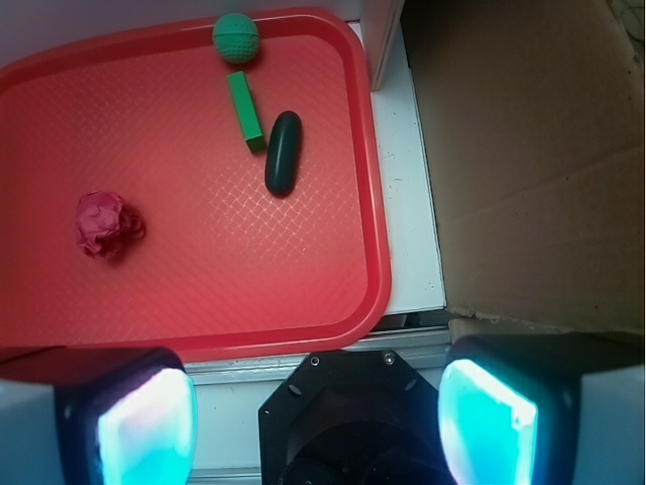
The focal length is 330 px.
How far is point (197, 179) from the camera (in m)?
0.301
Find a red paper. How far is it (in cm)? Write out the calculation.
Pixel: (103, 225)
Edges: (78, 201), (125, 248)
Size in the image = sqrt((125 - 78)^2 + (248 - 201)^2) = 66 px
True size: about 5.5 cm
Distance from the camera = focal length * true size / size in the image = 330 * 5.5 / 66 = 27.5 cm
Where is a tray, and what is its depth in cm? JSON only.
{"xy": [303, 264], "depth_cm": 29.3}
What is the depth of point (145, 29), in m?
0.308
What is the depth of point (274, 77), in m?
0.309
